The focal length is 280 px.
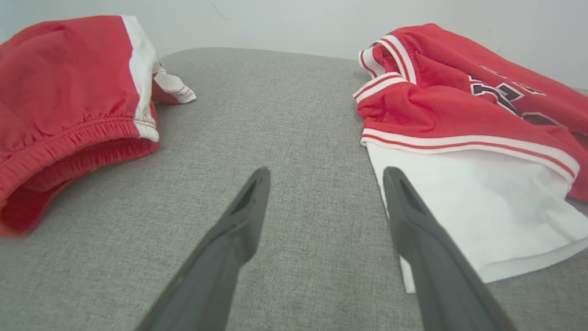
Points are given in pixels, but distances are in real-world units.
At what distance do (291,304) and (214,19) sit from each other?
62.6 centimetres

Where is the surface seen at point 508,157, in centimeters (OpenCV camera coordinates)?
(16.2, -0.6, 19.2)

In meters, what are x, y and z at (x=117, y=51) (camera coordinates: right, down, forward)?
(-0.151, -0.098, 0.249)

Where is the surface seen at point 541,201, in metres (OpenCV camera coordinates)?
(0.171, 0.025, 0.170)

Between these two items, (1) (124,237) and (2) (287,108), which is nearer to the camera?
(1) (124,237)

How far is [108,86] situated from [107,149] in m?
0.050

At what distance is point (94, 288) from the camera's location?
166 millimetres

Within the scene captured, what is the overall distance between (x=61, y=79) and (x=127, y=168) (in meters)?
0.078

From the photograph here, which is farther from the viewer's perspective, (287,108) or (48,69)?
(287,108)

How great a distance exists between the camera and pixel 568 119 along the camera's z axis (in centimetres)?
21.0

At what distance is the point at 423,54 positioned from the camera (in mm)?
295

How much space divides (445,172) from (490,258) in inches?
2.87

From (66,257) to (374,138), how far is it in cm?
23.0

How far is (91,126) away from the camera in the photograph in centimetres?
19.8

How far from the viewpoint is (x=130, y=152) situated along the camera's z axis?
0.764 ft

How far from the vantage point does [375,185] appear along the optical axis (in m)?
0.207

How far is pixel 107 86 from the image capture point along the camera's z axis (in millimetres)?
224

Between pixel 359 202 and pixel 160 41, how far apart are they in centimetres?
67.0

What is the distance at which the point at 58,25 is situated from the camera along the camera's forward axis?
0.238 meters

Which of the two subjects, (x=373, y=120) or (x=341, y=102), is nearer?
(x=373, y=120)

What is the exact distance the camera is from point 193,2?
1.974ft

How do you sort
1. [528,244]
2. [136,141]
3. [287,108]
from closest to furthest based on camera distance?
[528,244], [136,141], [287,108]

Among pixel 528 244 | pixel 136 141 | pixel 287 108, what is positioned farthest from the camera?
pixel 287 108
